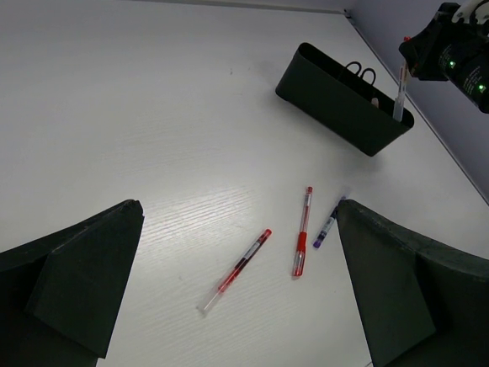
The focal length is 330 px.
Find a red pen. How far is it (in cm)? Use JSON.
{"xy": [214, 295], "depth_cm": 39.0}
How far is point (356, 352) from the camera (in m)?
0.421
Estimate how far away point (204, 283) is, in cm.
39.4
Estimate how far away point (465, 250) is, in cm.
60.2
